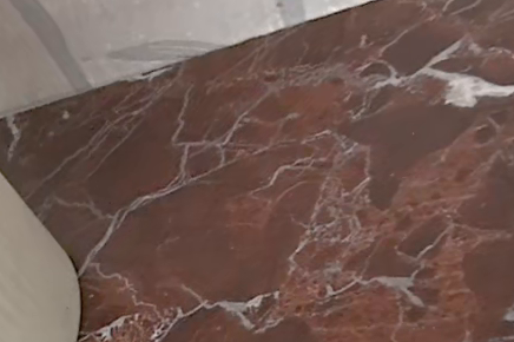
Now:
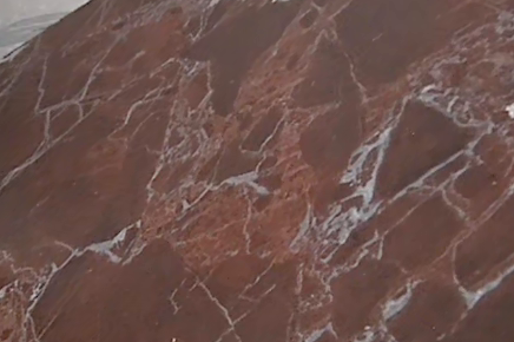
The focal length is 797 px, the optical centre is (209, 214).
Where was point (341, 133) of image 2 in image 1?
[510, 267]
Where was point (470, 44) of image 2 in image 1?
out of view
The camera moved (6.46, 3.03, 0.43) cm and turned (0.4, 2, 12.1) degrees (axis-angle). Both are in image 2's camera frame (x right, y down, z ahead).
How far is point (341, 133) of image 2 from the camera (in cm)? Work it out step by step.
Same point in image 1: (510, 267)
Lens distortion: small, but non-square pixels can throw off triangulation
Depth by eye ≈ 35.4 cm
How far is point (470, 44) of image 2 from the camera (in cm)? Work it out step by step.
Same point in image 1: out of view, so can't triangulate
Depth by eye ≈ 33.3 cm
